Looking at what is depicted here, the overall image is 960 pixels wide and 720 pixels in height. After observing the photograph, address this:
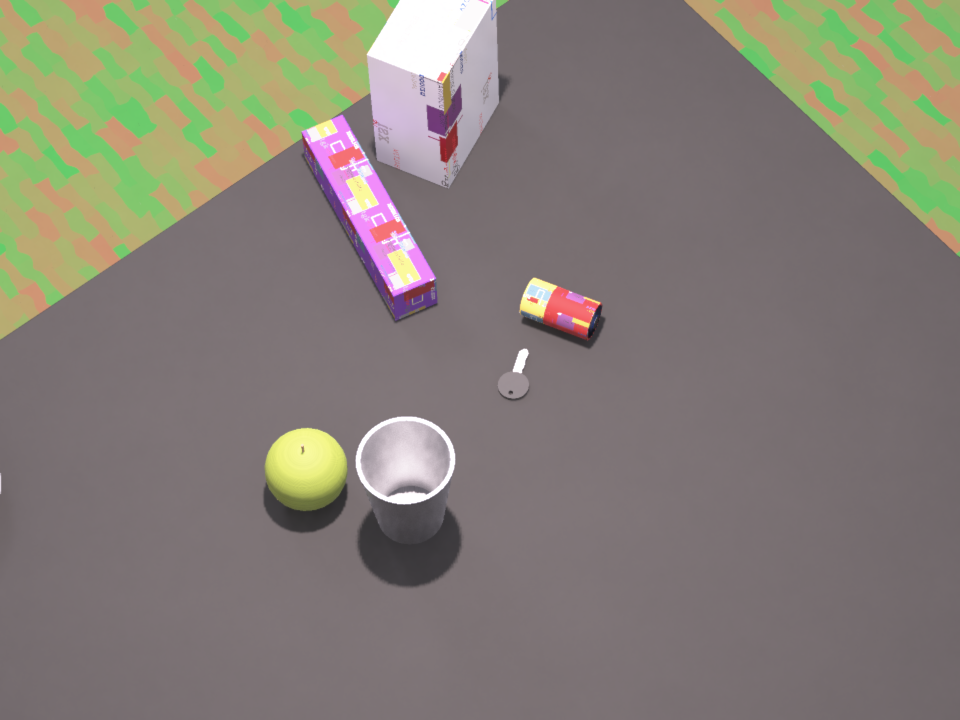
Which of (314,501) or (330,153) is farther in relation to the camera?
(330,153)

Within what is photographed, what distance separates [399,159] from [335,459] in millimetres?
316

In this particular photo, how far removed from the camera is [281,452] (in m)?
2.291

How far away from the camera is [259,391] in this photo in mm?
2386

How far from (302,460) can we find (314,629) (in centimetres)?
13.3

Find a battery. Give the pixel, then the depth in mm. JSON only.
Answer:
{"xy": [560, 309], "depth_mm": 2383}

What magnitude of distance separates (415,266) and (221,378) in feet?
0.608

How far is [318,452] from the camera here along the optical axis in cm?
228.8

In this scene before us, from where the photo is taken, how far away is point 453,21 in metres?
2.380

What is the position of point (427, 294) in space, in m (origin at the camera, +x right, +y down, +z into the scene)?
(-0.044, -0.054, 2.406)

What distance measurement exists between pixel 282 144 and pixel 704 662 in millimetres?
1349

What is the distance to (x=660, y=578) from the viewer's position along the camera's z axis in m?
2.292

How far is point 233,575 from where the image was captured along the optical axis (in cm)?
230.1

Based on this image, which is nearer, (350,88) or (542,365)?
(542,365)

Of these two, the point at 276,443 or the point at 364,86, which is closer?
the point at 276,443

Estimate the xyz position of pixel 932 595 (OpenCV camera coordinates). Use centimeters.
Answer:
(35.6, 18.6, 227.9)

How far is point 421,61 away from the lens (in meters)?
2.360

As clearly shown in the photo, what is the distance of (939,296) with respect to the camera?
2.417m
